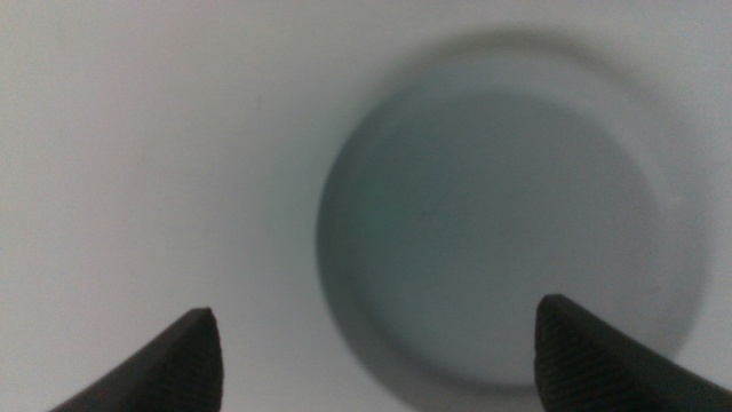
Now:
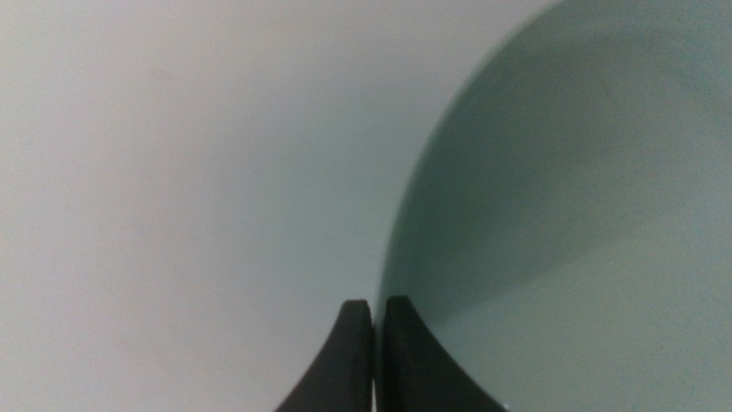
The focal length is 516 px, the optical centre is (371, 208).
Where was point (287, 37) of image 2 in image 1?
out of view
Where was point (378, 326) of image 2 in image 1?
on the gripper
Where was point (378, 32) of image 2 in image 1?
out of view
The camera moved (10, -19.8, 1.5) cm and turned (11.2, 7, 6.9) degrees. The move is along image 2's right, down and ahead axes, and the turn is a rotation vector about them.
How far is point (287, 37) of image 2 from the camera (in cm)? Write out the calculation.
In image 1: out of view, so can't triangulate
Depth by eye ≈ 30.2 cm
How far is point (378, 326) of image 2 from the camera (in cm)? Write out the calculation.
In image 1: it moves with the camera, so can't triangulate
Depth by eye ≈ 10.4 cm
